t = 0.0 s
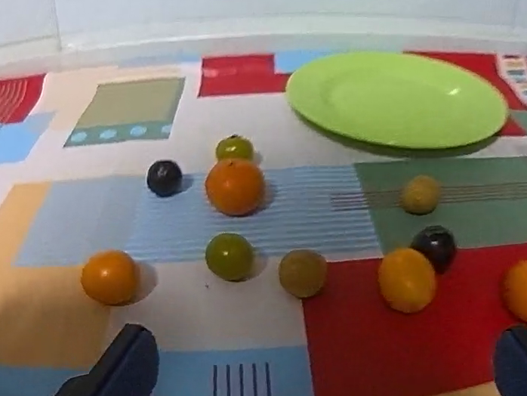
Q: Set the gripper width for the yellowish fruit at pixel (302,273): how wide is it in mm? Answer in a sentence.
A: The real width of the yellowish fruit at pixel (302,273) is roughly 27 mm.
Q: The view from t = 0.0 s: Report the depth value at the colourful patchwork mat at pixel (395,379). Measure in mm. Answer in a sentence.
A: In camera coordinates, the colourful patchwork mat at pixel (395,379) has a depth of 219 mm.
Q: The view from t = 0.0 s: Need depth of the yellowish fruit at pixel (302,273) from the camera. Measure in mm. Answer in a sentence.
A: The yellowish fruit at pixel (302,273) has a depth from the camera of 253 mm.
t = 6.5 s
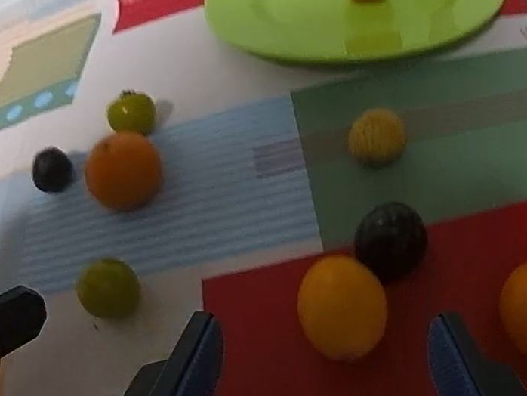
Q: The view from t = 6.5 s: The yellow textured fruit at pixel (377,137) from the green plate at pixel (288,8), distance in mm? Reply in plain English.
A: Straight-line distance, the yellow textured fruit at pixel (377,137) to the green plate at pixel (288,8): 161 mm.
